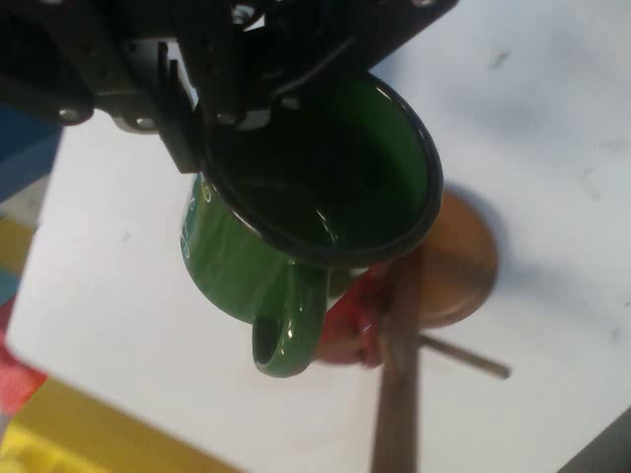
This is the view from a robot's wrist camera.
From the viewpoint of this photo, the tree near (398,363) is 38.4cm away.
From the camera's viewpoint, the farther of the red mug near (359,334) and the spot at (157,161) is the spot at (157,161).
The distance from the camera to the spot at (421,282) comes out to 49.2cm.
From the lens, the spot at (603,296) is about 52.8cm away.
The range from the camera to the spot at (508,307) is 55.3cm.
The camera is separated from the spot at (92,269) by 62.8cm.
